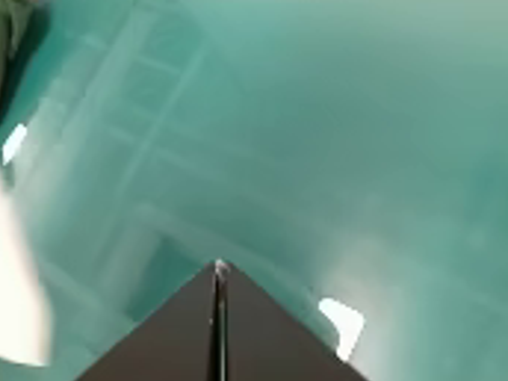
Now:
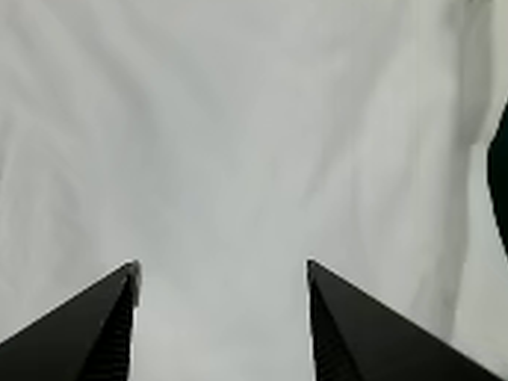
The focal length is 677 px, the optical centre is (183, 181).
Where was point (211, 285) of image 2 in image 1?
out of view
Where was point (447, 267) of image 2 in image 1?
out of view
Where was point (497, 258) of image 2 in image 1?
out of view
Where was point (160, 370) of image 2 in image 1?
out of view
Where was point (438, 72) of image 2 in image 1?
out of view
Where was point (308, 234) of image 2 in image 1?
out of view
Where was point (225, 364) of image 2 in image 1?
out of view
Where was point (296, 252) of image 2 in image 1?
out of view
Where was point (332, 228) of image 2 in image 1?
out of view
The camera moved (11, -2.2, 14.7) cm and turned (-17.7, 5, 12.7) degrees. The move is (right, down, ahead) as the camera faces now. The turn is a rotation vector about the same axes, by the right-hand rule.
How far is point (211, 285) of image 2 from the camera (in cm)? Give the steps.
In image 1: out of view, so can't triangulate
Depth by eye ≈ 38.7 cm
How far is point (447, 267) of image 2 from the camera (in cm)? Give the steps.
In image 1: out of view, so can't triangulate
Depth by eye ≈ 33.6 cm
